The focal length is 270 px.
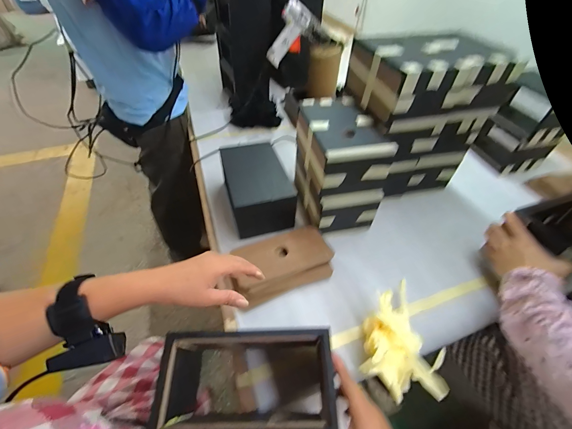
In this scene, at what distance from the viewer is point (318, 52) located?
82.5 cm

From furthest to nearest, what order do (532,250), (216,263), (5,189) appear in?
1. (5,189)
2. (532,250)
3. (216,263)

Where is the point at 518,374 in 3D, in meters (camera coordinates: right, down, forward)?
(0.400, 0.275, 0.459)

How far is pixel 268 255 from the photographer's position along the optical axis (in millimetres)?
541

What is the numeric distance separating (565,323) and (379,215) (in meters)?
0.512

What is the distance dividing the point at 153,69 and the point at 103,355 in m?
0.802

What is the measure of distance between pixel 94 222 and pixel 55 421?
1.524 metres

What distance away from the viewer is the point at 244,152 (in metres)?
0.650

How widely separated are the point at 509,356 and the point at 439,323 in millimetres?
129

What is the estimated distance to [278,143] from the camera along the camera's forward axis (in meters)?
0.854

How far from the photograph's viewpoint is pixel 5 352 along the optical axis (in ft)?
0.922

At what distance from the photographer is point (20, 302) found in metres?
0.295

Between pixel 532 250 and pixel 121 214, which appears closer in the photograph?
pixel 532 250

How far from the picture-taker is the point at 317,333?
0.342m

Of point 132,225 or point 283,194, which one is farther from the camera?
point 132,225

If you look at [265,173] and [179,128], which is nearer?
[265,173]

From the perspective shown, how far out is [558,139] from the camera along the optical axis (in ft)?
2.367

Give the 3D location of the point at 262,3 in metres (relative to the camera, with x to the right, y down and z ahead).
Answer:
(-0.082, -0.725, 0.914)

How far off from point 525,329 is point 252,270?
1.366ft

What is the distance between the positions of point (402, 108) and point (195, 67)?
144.8 centimetres

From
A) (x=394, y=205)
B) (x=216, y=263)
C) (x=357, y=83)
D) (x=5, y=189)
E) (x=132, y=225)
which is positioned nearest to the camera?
(x=216, y=263)

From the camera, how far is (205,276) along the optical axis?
33.4 centimetres

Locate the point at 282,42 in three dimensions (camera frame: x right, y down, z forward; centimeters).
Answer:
(-1.1, -50.7, 78.4)
